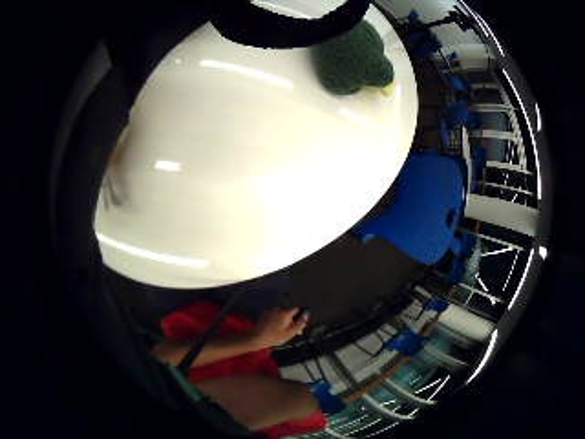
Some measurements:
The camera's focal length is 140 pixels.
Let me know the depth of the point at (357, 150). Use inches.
7.3 in
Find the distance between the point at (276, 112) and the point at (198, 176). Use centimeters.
10.9 cm
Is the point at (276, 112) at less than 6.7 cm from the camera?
nope
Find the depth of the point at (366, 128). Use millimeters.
182 mm
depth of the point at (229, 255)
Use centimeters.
14.8 cm
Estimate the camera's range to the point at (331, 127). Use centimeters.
16.2 cm
